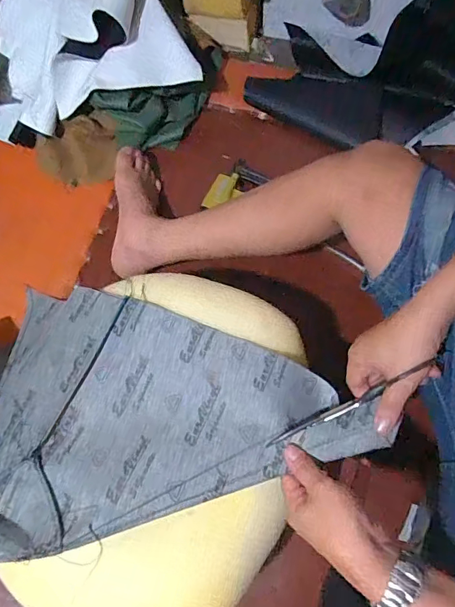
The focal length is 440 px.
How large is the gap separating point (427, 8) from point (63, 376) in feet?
2.801

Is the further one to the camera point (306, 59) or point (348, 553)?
point (306, 59)

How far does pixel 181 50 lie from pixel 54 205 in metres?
0.367

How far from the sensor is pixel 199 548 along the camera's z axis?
19.31 inches

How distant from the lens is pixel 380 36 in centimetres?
81.6

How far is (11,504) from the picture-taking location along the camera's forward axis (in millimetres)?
498

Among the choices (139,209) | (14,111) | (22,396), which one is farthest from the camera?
(14,111)

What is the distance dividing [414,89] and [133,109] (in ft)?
1.721

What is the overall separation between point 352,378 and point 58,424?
1.129 ft

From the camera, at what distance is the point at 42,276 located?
79.6 centimetres

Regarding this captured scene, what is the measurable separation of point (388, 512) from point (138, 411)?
415 mm

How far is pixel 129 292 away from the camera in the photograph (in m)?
0.587

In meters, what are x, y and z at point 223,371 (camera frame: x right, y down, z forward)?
(-0.004, 0.080, 0.532)

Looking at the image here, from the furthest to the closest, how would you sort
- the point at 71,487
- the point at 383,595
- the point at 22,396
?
the point at 22,396
the point at 71,487
the point at 383,595

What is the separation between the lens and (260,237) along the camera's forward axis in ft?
2.137

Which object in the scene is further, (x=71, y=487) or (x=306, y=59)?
(x=306, y=59)

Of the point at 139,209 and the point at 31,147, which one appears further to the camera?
the point at 31,147

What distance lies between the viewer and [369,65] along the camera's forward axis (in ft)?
2.769

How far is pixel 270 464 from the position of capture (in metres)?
0.492

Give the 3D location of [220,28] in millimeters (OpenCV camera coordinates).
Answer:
(-14, -545, 839)

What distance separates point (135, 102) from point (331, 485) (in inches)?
27.57

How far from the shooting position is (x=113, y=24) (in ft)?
2.365

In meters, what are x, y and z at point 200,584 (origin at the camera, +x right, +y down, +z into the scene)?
(-0.027, 0.296, 0.484)
